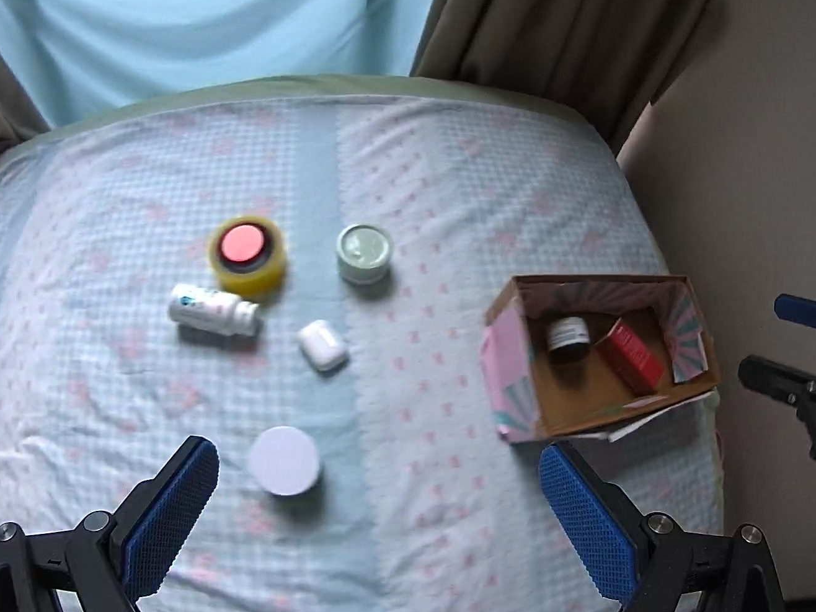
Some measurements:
**Question:** Would the left arm have the shorter reach to the yellow tape roll, if arms stood at the photo's left and right edges?
**Answer:** yes

**Question:** If your gaze crosses the photo side to side and lands on the white bottle at column 223, row 313 earlier than the pale green lid, which edge is it heading toward, right or left?
**Answer:** right

**Question:** Looking through the back of a transparency of this image, is the white bottle at column 223, row 313 on the right or left of the pale green lid?
**Answer:** right

**Question:** Of two statements, 'the yellow tape roll is left of the centre' and 'the yellow tape roll is right of the centre', which is true, the first or the second?
**Answer:** the first

